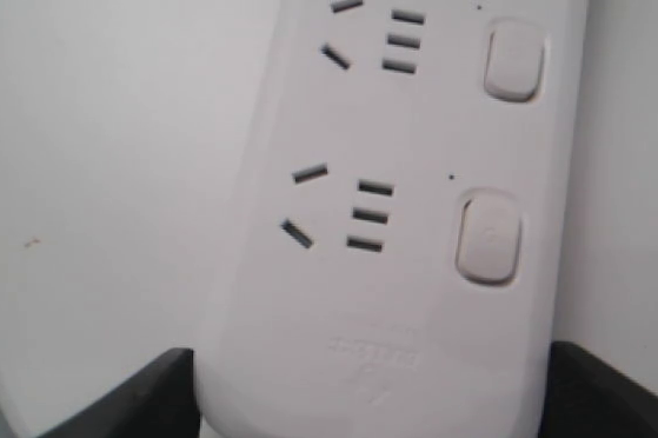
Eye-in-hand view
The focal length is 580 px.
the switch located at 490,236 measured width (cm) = 1.2
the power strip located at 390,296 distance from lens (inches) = 4.4
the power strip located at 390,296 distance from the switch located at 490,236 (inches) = 0.9
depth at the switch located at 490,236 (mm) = 116
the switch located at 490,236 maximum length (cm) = 1.9
